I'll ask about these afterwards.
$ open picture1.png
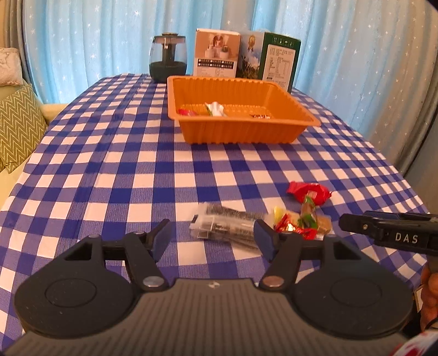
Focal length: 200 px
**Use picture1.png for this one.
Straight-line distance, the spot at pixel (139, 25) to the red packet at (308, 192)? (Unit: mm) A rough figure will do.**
Straight-line distance, the spot at pixel (139, 25) to the red packet at (308, 192): 965 mm.

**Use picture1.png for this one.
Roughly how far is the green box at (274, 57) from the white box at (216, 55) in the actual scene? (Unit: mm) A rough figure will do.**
From the green box at (274, 57) to the white box at (216, 55) it is 173 mm.

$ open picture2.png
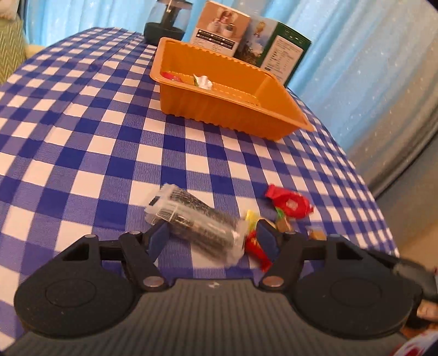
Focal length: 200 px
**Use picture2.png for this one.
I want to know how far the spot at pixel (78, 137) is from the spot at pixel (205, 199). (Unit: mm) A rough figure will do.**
Between the spot at pixel (78, 137) and the spot at pixel (205, 199), the distance is 158 mm.

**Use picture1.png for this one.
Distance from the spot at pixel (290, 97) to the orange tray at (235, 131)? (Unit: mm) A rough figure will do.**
Between the orange tray at (235, 131) and the spot at pixel (290, 97), the distance is 193 mm.

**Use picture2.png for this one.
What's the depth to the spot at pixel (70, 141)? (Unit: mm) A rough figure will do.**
From the look of it, the spot at pixel (70, 141) is 182 mm from the camera.

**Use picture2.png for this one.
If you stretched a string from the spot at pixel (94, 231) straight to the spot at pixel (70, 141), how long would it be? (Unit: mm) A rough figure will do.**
As the crow flies, the spot at pixel (94, 231) to the spot at pixel (70, 141) is 111 mm.

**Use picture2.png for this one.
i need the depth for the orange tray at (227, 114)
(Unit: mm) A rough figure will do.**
From the look of it, the orange tray at (227, 114) is 290 mm from the camera.

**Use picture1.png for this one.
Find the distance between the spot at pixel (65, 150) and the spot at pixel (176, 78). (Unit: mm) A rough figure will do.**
The distance from the spot at pixel (65, 150) to the spot at pixel (176, 78) is 280 mm.

